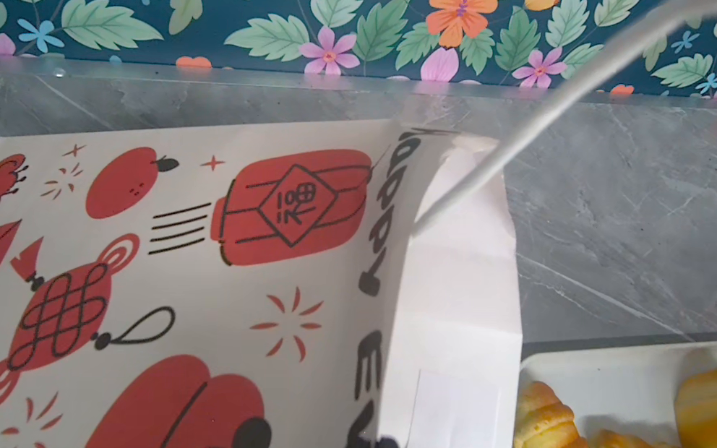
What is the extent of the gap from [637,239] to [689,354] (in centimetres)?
10.4

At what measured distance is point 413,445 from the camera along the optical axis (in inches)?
6.15

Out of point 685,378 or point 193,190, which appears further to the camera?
point 685,378

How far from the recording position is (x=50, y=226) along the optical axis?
225 millimetres

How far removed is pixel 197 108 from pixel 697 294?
0.469m

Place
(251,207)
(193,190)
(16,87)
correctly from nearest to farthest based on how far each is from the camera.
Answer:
(251,207) → (193,190) → (16,87)

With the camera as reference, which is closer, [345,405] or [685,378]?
[345,405]

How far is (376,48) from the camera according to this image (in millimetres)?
482

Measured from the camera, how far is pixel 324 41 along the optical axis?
467 millimetres

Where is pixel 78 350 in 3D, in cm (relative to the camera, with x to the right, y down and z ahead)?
(-9.4, 3.9, 16.9)

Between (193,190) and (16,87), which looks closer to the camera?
(193,190)

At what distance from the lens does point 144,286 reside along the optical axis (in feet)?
0.575

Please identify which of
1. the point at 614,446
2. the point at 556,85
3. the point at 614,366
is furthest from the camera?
the point at 556,85

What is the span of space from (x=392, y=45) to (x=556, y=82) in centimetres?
21.5

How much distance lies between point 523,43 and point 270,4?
0.882 feet

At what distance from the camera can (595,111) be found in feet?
1.744

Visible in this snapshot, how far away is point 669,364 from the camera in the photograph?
0.380m

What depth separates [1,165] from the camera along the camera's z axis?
27.4cm

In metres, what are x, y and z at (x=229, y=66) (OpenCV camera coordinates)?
(-0.126, -0.145, 0.473)

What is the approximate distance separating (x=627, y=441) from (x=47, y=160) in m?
0.381

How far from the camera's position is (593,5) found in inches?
18.82

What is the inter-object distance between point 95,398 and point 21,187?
0.152 metres

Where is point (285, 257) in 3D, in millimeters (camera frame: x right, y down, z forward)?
(-23, 9, 156)
